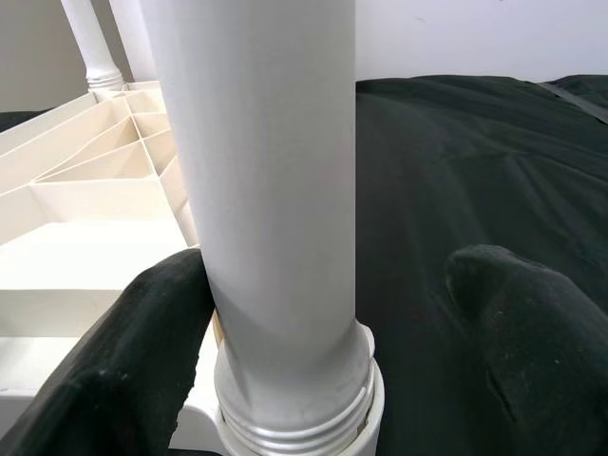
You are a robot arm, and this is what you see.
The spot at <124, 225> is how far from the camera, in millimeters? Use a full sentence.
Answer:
From the lens, the spot at <124, 225> is about 285 millimeters away.
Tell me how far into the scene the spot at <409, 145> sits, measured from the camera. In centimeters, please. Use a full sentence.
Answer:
The range from the camera to the spot at <409, 145> is 38.2 centimeters.
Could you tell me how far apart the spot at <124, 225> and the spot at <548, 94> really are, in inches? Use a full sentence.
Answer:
The direct distance between the spot at <124, 225> and the spot at <548, 94> works out to 20.2 inches.
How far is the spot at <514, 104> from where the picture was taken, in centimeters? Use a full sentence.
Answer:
Measured from the camera, the spot at <514, 104> is 45.6 centimeters away.
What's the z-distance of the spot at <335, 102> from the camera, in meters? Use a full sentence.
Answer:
The range from the camera to the spot at <335, 102> is 0.066 meters.
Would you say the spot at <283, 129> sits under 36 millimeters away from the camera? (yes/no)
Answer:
no
